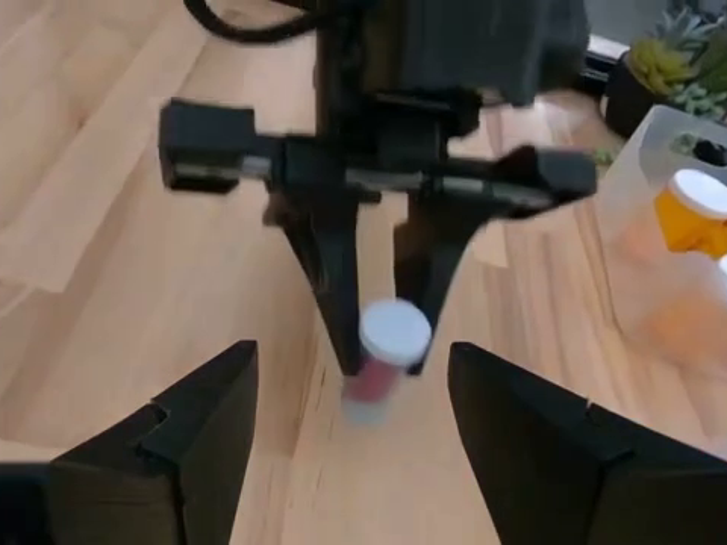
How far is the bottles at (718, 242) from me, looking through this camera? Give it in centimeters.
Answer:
38.3 cm
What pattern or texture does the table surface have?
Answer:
It has a light wood grain with visible plank lines.
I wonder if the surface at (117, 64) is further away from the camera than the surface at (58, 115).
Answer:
Yes
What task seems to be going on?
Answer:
Robot grippers seem to be handling small white-capped bottles and moving them to or from a bin.
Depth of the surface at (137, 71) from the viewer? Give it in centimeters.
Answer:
37.2 cm
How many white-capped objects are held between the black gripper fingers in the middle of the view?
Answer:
One white-capped object is held there.
